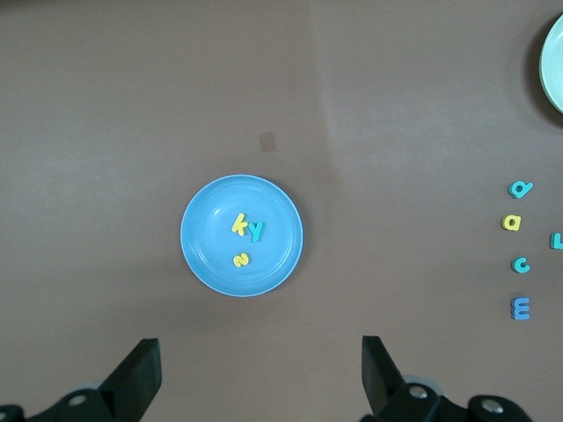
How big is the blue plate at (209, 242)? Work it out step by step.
Real size ≈ 19.6 cm
Edges: (180, 236), (302, 236)
Size in the image = 302 − 180 = 122 px
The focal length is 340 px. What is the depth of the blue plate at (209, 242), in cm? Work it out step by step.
Depth = focal length × real size / size in the image = 340 × 19.6 / 122 = 54.6 cm
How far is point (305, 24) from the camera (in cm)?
54.5
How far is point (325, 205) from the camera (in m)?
0.564
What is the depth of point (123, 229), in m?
0.580
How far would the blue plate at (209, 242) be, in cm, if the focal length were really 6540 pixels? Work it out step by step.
Depth = focal length × real size / size in the image = 6540 × 19.6 / 122 = 1050.7 cm
